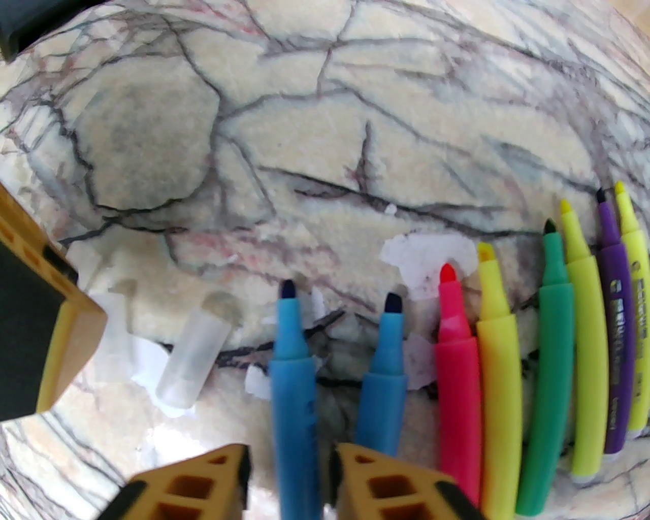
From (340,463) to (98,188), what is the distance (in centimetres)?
15.5

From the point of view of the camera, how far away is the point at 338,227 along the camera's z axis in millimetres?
121

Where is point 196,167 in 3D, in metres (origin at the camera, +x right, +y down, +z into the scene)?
(-0.040, -0.040, 0.136)

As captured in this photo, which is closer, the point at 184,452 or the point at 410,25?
the point at 184,452

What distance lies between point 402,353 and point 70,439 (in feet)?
0.519

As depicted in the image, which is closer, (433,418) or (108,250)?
(433,418)

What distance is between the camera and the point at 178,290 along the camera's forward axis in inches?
4.99

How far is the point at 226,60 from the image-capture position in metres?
0.146

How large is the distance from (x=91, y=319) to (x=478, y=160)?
14.6 cm

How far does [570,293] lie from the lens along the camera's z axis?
89mm

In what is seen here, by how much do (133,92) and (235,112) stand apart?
0.069m

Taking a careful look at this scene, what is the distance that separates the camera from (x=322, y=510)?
0.099 m

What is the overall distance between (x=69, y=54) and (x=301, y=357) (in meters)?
0.277

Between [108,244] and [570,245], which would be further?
[108,244]

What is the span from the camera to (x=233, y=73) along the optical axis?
14.3 centimetres

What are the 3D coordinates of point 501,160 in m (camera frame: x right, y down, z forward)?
(0.086, -0.042, 0.116)

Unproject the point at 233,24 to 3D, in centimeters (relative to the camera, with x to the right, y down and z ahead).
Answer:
(-3.3, -13.3, 15.2)

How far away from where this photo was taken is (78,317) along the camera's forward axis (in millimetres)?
68

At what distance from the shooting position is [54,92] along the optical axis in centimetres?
17.3

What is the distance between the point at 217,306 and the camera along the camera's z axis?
0.404 feet

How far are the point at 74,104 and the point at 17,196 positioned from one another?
69mm
